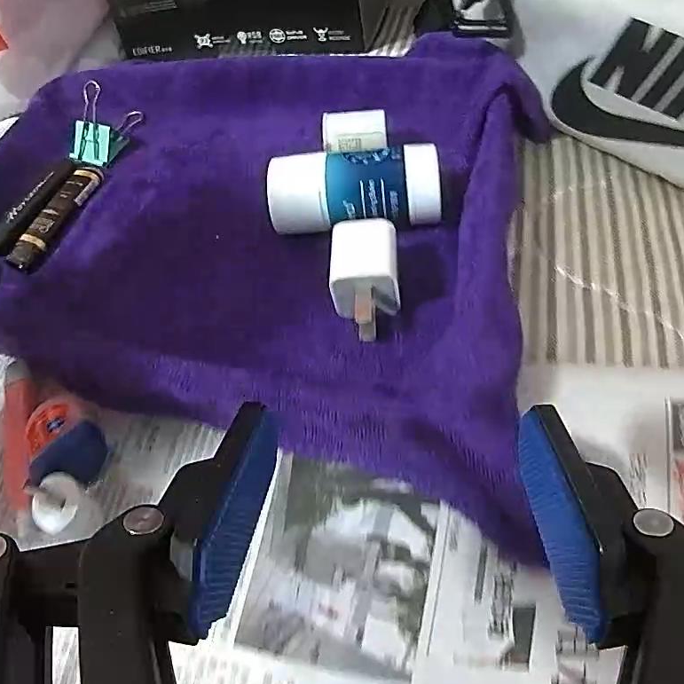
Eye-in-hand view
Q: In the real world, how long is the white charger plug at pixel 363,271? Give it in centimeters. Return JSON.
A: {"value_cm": 4.7}
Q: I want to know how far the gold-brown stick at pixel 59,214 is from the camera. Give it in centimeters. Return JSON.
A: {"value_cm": 27.2}
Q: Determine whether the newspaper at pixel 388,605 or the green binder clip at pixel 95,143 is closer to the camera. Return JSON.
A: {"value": "newspaper"}
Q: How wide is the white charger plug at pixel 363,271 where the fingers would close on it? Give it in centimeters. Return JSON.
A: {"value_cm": 2.6}
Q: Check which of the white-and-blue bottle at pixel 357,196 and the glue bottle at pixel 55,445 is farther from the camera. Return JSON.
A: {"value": "white-and-blue bottle"}
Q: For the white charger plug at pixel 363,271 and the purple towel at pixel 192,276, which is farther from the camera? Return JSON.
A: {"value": "purple towel"}
